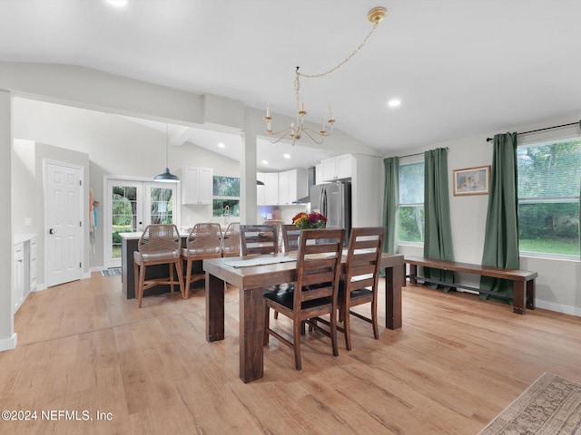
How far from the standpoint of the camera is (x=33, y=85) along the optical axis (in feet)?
8.87

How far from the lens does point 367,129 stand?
4.66 meters

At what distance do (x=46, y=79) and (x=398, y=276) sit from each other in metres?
3.91

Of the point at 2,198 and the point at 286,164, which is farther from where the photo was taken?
the point at 286,164

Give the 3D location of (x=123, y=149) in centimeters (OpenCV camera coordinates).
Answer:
(-359, -147, 634)

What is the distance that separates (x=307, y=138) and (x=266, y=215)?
3.81 m

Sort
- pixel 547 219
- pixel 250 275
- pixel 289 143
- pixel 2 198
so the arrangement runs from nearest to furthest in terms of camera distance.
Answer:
pixel 250 275 < pixel 2 198 < pixel 547 219 < pixel 289 143

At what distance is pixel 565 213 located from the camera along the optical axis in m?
3.60

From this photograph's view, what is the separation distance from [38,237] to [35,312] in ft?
5.13

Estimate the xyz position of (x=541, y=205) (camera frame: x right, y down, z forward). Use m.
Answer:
(3.20, -0.16, 3.78)

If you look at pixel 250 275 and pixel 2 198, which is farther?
pixel 2 198

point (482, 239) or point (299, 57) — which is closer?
point (299, 57)

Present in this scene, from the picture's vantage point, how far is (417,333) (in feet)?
9.55

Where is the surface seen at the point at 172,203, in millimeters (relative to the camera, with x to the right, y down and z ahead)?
(-2814, -334, 7027)

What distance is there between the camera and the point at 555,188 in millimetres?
3658

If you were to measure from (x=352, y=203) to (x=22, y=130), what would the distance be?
6.04 meters

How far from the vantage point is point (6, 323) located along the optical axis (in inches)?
101

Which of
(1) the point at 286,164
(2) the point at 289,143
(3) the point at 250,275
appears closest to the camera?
(3) the point at 250,275

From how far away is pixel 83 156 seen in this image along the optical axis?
5414 millimetres

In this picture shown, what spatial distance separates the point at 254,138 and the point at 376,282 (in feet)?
8.32

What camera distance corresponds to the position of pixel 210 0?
82.6 inches

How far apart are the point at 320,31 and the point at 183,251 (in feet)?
10.3

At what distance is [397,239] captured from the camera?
534 cm
